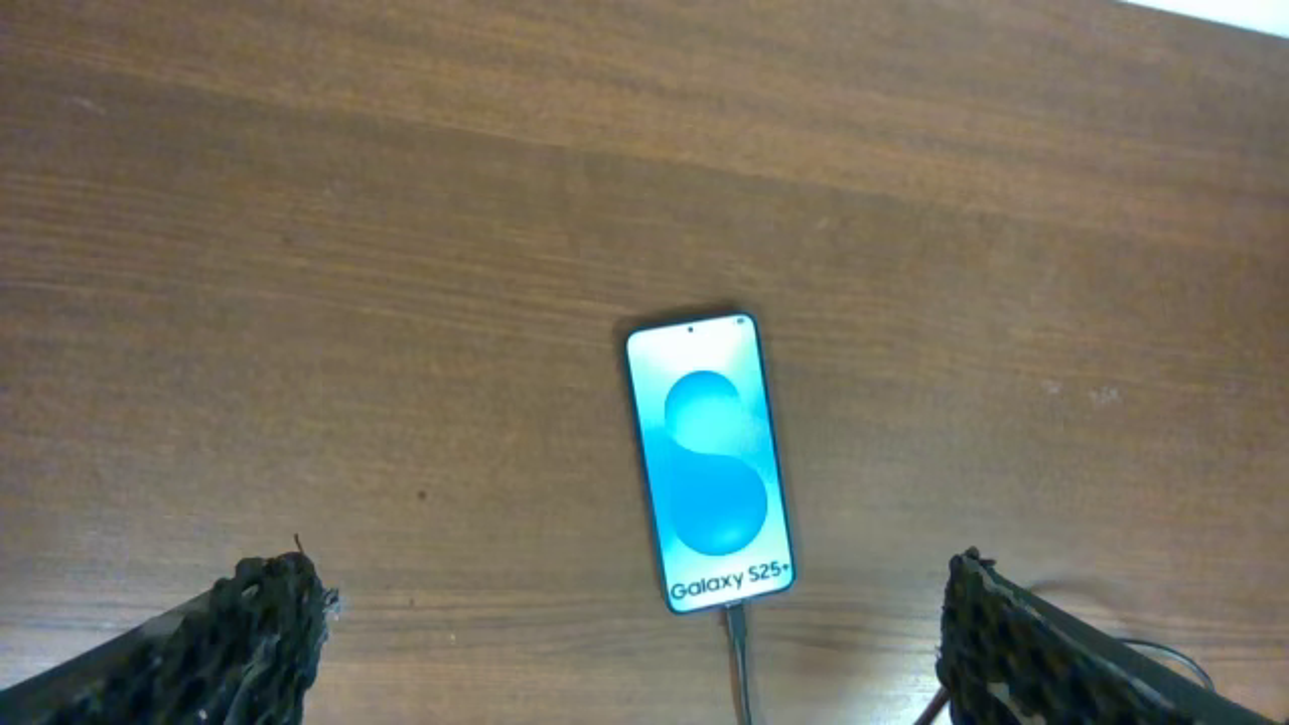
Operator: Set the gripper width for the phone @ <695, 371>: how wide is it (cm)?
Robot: 7
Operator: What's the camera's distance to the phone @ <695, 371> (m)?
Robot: 0.36
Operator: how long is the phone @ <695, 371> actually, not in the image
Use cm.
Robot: 16
